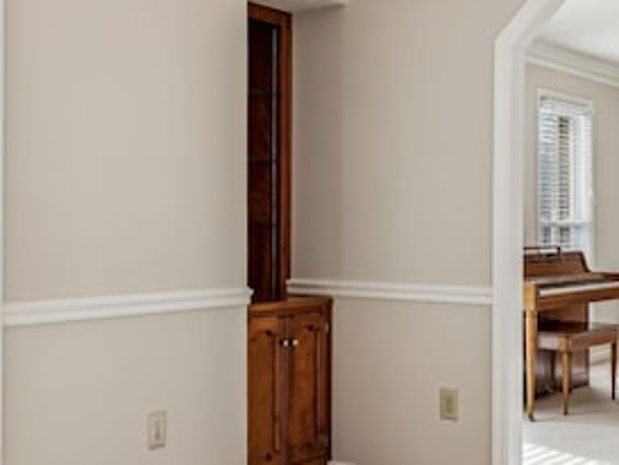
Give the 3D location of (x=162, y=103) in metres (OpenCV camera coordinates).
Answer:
(-0.55, -0.48, 3.55)

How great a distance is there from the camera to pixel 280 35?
15.0 feet

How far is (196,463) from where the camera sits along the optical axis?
373 cm

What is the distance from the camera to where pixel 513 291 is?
158 inches

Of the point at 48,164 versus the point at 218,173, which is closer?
the point at 48,164

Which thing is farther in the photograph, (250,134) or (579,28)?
(579,28)

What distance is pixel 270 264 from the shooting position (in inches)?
181

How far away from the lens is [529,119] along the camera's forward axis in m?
7.33

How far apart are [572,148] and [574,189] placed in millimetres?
341

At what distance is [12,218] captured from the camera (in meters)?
3.02

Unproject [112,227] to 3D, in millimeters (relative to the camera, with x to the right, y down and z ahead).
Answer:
(-695, -17, 3362)

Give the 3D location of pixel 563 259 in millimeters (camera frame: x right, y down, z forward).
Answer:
(1849, 196, 7070)

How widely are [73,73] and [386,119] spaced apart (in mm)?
1572

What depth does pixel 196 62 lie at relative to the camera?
12.2ft

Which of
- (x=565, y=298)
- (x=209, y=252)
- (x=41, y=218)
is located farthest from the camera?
(x=565, y=298)

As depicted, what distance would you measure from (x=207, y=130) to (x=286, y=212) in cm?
91

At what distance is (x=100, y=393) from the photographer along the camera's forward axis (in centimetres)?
334

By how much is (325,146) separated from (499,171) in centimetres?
89

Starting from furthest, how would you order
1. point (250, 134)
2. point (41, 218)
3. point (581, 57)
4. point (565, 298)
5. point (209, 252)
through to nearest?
point (581, 57)
point (565, 298)
point (250, 134)
point (209, 252)
point (41, 218)

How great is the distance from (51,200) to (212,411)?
1.15 m

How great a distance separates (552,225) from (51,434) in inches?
213

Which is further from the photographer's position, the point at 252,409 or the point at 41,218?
the point at 252,409

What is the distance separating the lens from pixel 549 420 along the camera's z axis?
5.93m
